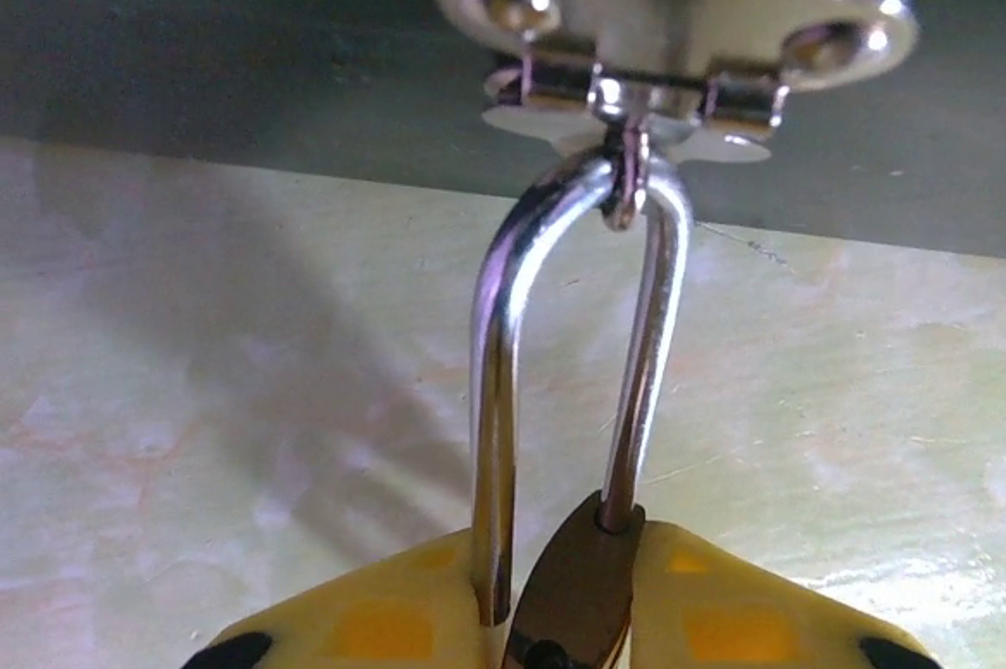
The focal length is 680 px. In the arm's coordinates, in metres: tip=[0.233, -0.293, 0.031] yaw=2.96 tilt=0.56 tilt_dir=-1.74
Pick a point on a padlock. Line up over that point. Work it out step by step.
Padlock: at (563, 633)
Where the gripper would land: (559, 525)
Gap right in the picture ≈ 0.000 m
Gap up in the picture ≈ -0.008 m
Picture right, in the arm's axes = (cos(yaw), sin(yaw)) = (cos(2.96), sin(2.96)) = (-0.984, 0.181)
Picture up, in the arm's axes = (-sin(yaw), cos(yaw)) = (-0.181, -0.984)
Move = gap right × picture right + gap up × picture up = 0.000 × (-0.984, 0.181) + (-0.008) × (-0.181, -0.984) = (0.001, 0.008) m
Goal = tip + move = (0.233, -0.293) + (0.001, 0.008) = (0.234, -0.285) m
Distance to move = √(0.001² + 0.008²) = 0.008 m
Lined up already (within 0.02 m)? 0.008 < 0.02, so yes
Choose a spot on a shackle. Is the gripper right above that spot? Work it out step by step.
Shackle: at (497, 349)
Where the gripper would land: (559, 525)
Gap right in the picture ≈ -0.007 m
Gap up in the picture ≈ 0.025 m
Picture right, in the arm's axes = (cos(yaw), sin(yaw)) = (cos(2.96), sin(2.96)) = (-0.984, 0.181)
Picture up, in the arm's axes = (-sin(yaw), cos(yaw)) = (-0.181, -0.984)
Move = gap right × picture right + gap up × picture up = -0.007 × (-0.984, 0.181) + 0.025 × (-0.181, -0.984) = (0.002, -0.026) m
Goal = tip + move = (0.233, -0.293) + (0.002, -0.026) = (0.235, -0.319) m
Distance to move = √(0.002² + (-0.026)²) = 0.026 m
Lined up (within 0.02 m)? 0.026 ≥ 0.02, so no
